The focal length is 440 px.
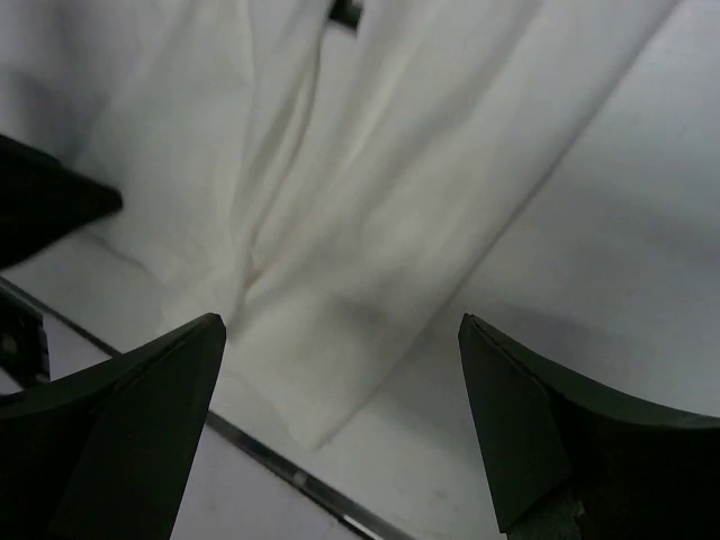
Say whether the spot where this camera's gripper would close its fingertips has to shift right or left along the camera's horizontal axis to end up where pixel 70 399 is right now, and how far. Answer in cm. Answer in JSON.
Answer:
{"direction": "left", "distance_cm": 4.5}

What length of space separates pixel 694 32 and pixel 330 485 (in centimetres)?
28.1

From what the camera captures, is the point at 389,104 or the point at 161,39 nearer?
the point at 389,104

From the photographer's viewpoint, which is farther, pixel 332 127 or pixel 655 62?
pixel 332 127

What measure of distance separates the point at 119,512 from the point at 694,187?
0.186 meters

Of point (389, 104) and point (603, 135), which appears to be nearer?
point (603, 135)

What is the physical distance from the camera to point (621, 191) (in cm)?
15.5

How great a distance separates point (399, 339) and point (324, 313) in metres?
0.043

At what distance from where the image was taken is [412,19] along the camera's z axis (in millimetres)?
167

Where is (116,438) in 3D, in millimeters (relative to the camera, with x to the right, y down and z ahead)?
(-47, 31, 85)

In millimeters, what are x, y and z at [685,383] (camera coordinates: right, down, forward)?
(124, 41, 166)

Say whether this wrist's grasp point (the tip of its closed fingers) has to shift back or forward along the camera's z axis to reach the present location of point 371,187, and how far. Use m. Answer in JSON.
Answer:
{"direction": "forward", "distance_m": 0.049}

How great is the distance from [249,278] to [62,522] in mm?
183

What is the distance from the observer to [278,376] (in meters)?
0.267

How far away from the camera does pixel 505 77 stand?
0.524ft

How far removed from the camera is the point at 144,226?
10.90 inches

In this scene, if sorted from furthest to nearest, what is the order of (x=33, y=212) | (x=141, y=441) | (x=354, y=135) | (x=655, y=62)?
(x=33, y=212)
(x=354, y=135)
(x=655, y=62)
(x=141, y=441)

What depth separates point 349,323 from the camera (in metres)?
0.229

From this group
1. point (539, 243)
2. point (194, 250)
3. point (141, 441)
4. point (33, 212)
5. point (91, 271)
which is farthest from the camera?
point (91, 271)

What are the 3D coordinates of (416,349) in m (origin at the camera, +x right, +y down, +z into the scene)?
(0.028, 0.035, 0.216)

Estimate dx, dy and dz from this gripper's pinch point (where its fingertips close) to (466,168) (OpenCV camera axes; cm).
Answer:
(4.9, -6.0, 2.8)

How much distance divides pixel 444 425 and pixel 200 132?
0.651 ft

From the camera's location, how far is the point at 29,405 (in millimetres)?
72

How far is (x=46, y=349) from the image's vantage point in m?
0.387

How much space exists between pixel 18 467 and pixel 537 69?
0.176 metres

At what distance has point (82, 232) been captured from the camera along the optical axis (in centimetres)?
31.0

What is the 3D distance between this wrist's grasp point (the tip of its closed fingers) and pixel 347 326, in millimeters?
82
